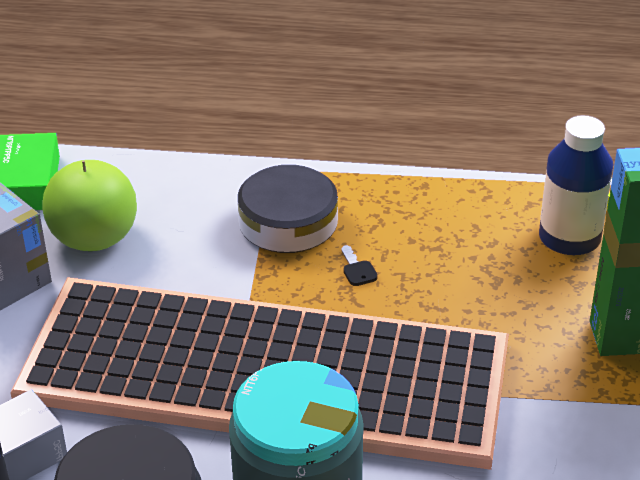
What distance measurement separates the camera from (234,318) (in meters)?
1.096

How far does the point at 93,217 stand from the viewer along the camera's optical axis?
44.71 inches

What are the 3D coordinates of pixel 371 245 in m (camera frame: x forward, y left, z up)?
(1.184, -0.043, -0.005)

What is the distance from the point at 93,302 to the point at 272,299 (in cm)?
14.3

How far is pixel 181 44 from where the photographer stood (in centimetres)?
287.8

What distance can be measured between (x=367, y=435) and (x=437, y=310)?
0.516 ft

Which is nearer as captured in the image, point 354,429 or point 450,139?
point 354,429

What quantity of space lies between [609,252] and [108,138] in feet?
5.644

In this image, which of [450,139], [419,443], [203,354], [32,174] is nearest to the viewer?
[419,443]

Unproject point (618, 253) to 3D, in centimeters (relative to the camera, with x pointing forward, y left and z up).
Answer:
(101.3, -21.6, -1.0)

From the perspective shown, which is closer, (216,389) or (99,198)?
(216,389)

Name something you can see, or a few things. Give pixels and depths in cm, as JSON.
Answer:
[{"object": "bottle", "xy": [576, 189], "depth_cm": 112.8}, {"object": "jar", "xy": [296, 425], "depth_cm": 85.7}]

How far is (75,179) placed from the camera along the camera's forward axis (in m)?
1.143

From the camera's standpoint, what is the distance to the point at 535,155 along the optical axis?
258.1 centimetres

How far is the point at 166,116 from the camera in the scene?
268.5 cm

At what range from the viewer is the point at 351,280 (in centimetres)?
114.6

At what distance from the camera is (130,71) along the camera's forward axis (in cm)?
280.4

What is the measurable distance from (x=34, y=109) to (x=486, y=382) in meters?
1.834
